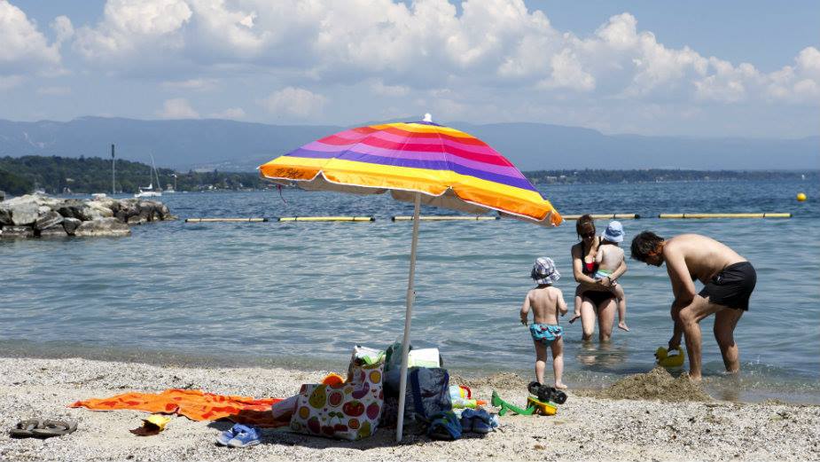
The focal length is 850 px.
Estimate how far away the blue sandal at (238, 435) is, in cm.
604.7
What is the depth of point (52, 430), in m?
6.19
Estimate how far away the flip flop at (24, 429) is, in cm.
614.6
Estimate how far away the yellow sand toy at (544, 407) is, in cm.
709.0
